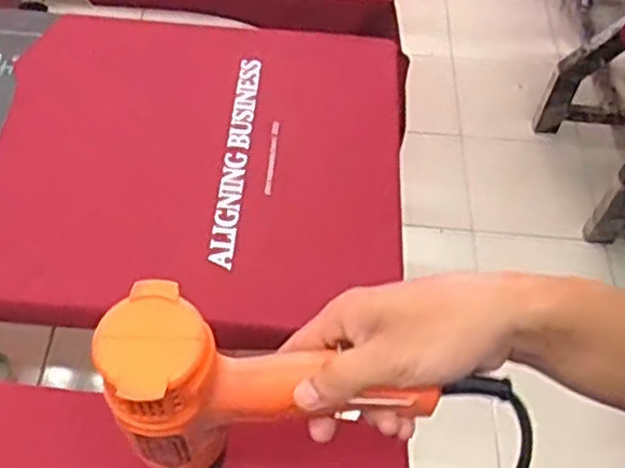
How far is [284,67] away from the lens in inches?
34.21

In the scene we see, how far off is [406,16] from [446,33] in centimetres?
13.1

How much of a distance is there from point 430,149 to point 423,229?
0.835ft

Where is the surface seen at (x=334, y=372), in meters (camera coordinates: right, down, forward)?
(0.010, 0.071, 0.393)

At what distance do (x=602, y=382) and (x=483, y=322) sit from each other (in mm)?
85

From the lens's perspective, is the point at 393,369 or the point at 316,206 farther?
the point at 316,206

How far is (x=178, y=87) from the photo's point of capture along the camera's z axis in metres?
0.854

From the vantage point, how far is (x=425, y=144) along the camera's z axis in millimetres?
2006

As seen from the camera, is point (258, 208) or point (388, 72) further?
point (388, 72)

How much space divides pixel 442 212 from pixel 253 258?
123.2 centimetres

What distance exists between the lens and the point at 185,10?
1.037 m

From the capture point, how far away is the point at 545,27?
2286 millimetres

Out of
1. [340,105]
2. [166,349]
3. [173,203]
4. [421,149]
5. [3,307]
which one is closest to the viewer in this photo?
[166,349]

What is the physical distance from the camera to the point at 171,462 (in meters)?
0.457

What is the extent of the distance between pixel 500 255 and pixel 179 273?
52.06 inches

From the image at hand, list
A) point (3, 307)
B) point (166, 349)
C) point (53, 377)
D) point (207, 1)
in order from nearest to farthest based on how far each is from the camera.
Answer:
point (166, 349), point (3, 307), point (207, 1), point (53, 377)

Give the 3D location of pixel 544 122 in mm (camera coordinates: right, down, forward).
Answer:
(626, -306, 2097)

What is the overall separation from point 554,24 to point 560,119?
0.387 m

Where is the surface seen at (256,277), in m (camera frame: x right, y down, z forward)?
(-0.053, 0.040, 0.709)

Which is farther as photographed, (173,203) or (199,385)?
(173,203)

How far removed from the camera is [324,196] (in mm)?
773

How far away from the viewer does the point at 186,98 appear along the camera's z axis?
853 millimetres

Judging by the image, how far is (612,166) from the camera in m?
2.175
